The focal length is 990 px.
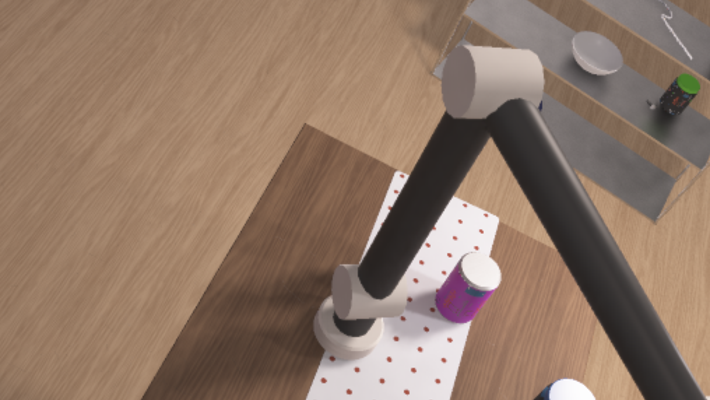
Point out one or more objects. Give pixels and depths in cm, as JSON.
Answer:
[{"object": "can", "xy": [467, 287], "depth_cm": 154.7}]

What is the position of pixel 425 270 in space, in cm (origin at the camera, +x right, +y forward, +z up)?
(12.0, 167.1, -12.0)

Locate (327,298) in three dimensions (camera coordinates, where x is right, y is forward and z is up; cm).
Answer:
(-4.2, 153.1, -15.3)

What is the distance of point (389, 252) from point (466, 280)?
0.25m

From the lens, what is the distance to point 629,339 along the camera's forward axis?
111.2 cm

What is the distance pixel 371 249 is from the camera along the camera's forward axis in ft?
4.51

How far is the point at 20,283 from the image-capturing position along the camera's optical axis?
2.40 meters

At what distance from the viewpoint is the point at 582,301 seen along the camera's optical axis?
5.710 feet

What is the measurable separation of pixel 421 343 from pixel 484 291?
5.23 inches

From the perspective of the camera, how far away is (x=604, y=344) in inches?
112.43

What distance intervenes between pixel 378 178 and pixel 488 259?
0.949ft

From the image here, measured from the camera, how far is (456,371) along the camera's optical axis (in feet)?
5.12

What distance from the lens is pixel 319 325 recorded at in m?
1.50

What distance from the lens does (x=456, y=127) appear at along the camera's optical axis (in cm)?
115.6
